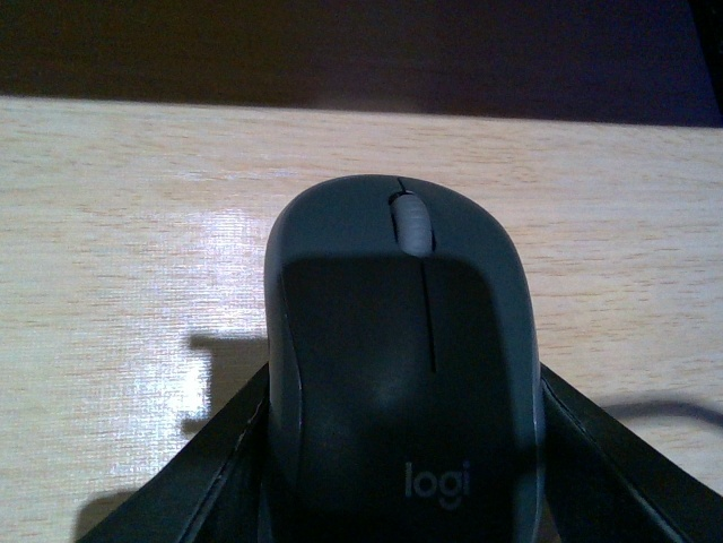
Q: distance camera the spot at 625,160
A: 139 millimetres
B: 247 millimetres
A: A
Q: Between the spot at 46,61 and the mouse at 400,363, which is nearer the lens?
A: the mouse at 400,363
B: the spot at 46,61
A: A
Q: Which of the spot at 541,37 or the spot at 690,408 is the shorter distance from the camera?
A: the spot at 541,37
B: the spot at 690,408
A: B
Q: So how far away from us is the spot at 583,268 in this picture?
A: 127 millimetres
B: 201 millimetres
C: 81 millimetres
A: A
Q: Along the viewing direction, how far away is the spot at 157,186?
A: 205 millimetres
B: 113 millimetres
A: B
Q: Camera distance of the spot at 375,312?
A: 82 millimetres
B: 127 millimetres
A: A
